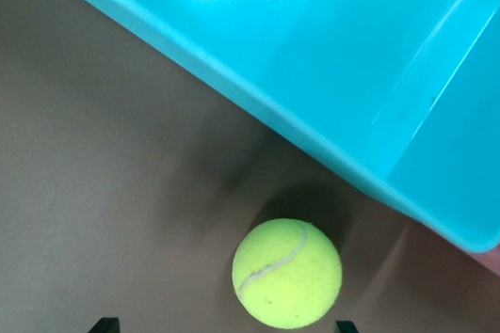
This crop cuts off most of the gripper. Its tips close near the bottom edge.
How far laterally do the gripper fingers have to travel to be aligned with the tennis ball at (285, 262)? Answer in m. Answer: Something like 0.029 m to the right.
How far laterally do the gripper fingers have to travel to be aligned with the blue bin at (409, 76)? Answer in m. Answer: Something like 0.125 m to the right.
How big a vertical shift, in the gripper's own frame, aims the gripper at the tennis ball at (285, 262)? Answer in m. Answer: Moving 0.017 m up aligns it.
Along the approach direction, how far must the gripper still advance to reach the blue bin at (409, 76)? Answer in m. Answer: Approximately 0.114 m.
